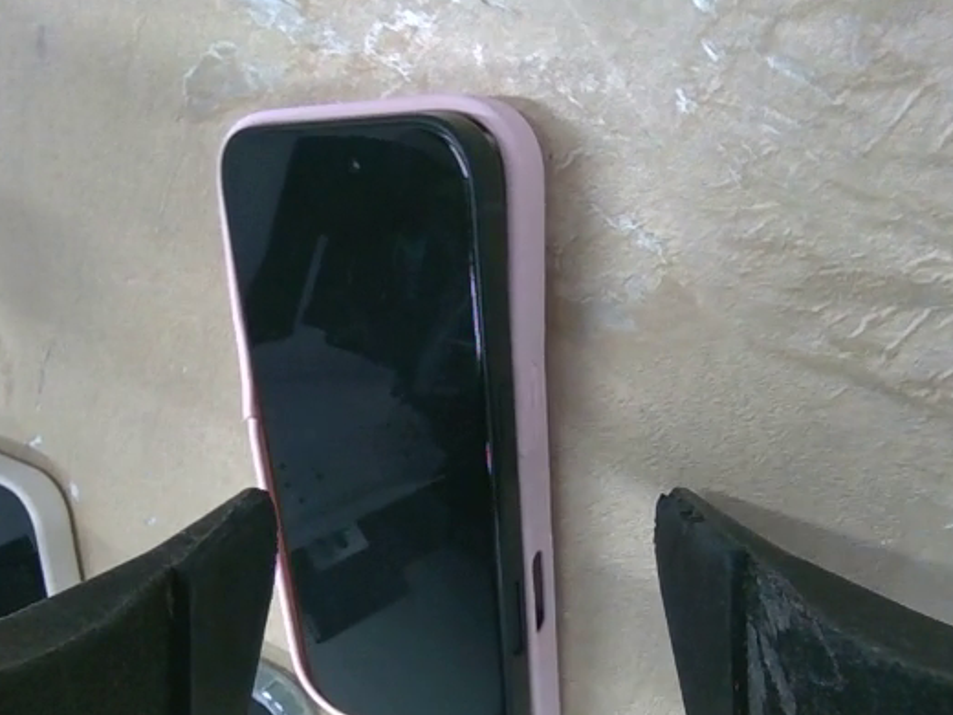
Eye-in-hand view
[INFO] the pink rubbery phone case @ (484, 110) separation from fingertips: 0.070 m
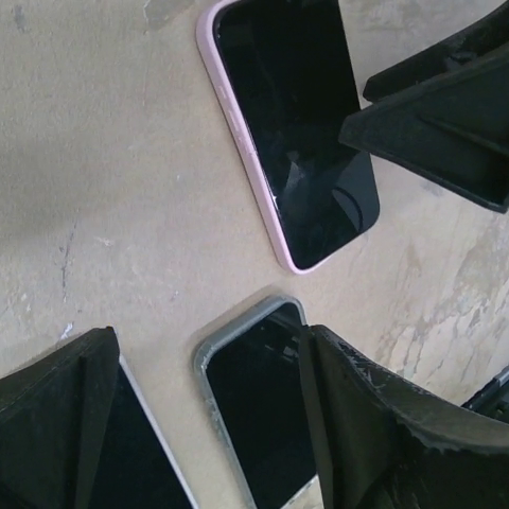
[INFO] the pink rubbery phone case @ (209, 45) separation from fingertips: 0.137 m
